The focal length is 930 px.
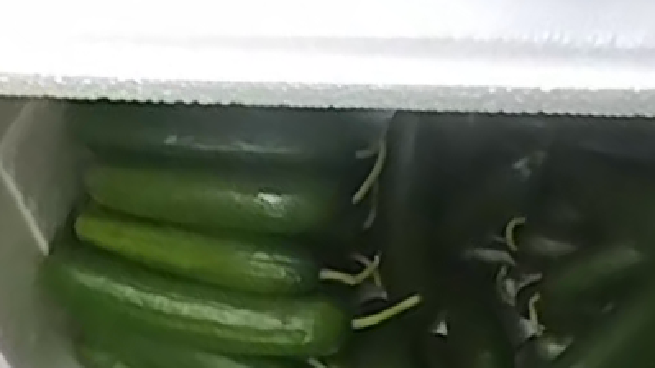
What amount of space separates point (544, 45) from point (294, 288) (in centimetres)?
21.7

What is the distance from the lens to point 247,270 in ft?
1.53

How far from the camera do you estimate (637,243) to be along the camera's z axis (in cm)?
39.6

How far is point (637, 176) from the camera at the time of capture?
405 millimetres

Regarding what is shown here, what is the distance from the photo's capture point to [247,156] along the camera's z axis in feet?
1.54

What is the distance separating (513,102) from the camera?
0.954 ft

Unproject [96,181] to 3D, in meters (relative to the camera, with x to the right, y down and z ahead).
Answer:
(-0.114, -0.001, 0.481)

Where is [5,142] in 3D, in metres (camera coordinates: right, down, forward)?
(-0.148, -0.020, 0.453)

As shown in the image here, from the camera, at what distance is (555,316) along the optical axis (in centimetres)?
47.8

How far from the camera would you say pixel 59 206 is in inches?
19.88

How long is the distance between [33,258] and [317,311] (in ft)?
0.49

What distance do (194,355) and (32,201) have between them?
0.364 ft

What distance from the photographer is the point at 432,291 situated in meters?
0.52

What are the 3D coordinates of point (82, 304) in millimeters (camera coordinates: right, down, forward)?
(-122, 61, 490)

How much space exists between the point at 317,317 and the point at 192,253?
71 millimetres

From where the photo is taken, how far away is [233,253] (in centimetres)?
46.8

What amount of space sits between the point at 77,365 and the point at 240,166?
0.508 feet
